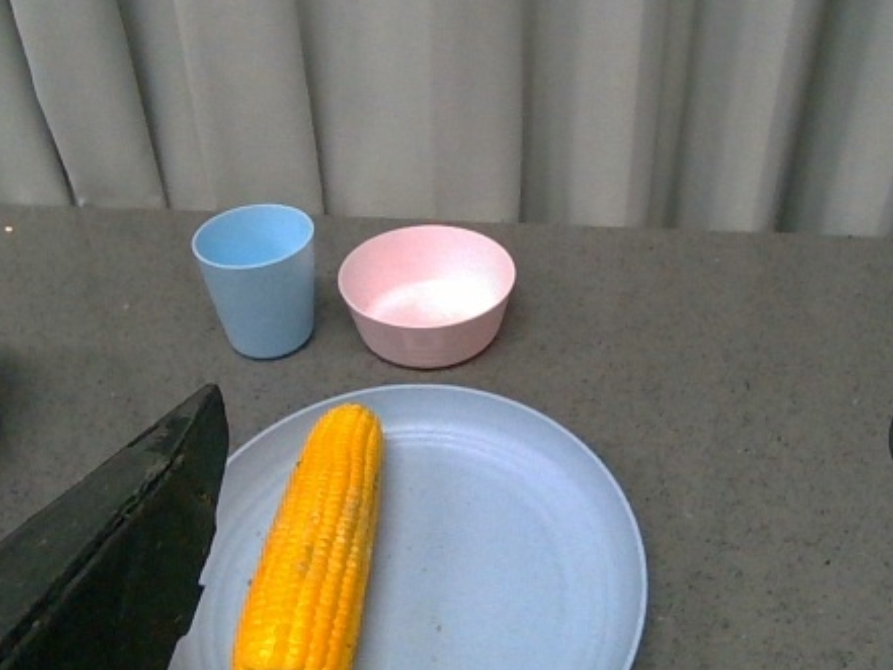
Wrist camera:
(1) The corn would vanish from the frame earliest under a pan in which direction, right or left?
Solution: right
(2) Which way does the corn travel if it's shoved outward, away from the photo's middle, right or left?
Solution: left
